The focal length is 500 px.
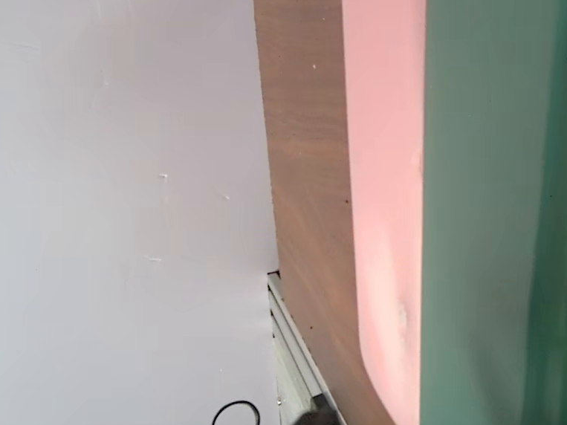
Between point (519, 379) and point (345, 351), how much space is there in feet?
0.868

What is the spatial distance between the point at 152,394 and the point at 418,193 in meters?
0.561

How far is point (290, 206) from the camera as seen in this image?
44.9 cm

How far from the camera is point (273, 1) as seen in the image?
408 mm

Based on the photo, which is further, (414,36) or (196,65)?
(196,65)

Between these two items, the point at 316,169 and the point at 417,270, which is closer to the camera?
the point at 417,270

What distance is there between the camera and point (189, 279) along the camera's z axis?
0.619m

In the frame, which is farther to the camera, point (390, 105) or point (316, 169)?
point (316, 169)

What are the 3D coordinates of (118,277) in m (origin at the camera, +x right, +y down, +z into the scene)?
(-0.151, 0.057, 0.603)

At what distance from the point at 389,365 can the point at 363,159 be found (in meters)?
0.077

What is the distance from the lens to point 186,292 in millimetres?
623

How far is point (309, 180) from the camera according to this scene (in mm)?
373

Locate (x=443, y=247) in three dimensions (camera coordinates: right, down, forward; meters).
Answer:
(0.038, 0.009, 0.119)

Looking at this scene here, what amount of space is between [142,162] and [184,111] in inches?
2.38

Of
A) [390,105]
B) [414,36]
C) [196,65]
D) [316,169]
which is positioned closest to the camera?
[414,36]

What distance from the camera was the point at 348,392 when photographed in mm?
350

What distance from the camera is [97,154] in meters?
0.558

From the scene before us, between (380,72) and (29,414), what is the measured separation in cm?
57.5

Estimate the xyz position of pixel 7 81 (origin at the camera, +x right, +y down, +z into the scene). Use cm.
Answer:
(-21.8, -10.8, 52.6)

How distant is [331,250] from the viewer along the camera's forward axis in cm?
34.2

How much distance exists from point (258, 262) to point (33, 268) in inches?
7.80

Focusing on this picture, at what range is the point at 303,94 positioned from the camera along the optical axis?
14.10 inches

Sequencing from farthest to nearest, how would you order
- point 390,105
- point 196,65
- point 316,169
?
point 196,65
point 316,169
point 390,105
